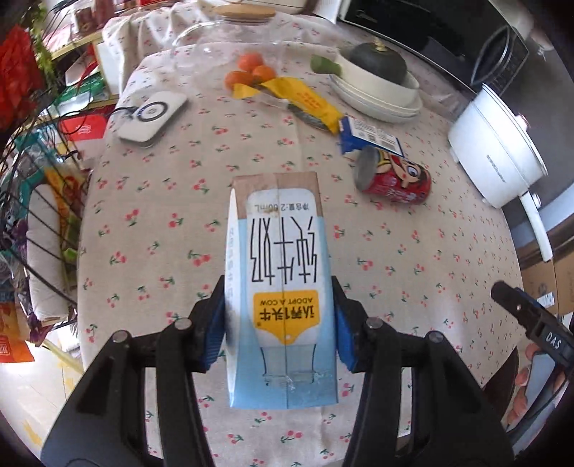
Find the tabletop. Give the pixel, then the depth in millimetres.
<172, 201>, 187 millimetres

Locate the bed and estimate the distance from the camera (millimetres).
The camera can't see the bed from here.

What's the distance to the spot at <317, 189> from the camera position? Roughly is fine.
Estimated at 111 millimetres.

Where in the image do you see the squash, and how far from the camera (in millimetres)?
<377, 63>, 241 millimetres

